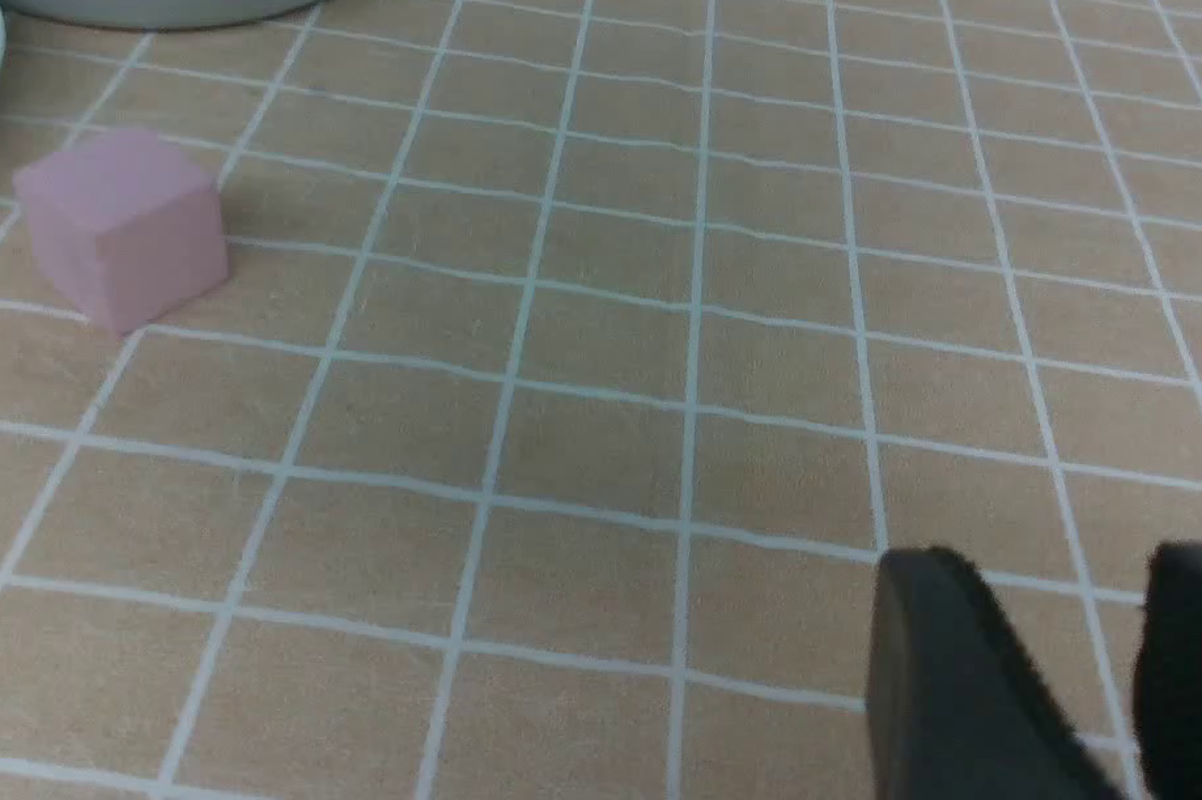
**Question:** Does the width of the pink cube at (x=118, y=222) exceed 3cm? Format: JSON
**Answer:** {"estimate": true}

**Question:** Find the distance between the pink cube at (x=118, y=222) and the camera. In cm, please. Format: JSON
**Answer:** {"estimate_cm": 28.4}

